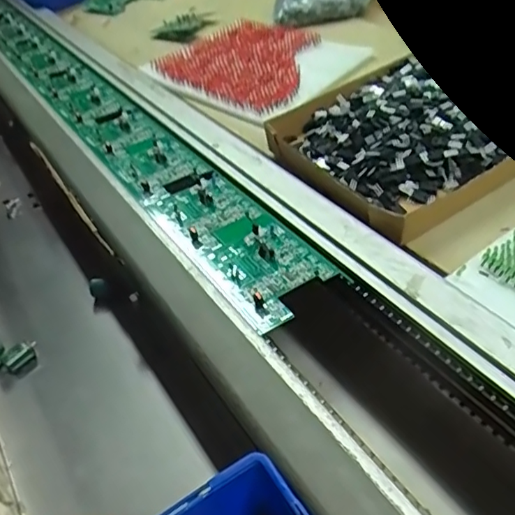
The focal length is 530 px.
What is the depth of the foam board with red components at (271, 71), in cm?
76.7
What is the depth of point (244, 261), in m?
0.485
